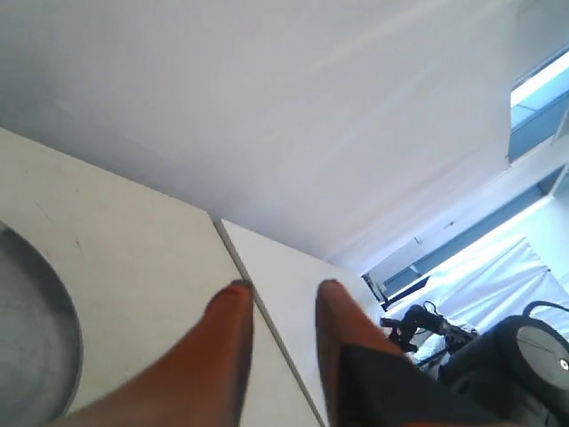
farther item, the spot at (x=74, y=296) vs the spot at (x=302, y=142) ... The spot at (x=302, y=142).
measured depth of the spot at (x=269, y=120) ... 39 in.
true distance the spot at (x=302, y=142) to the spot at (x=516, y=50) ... 28 in.
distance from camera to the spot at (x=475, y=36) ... 45 in.
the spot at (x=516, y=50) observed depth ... 50 in.
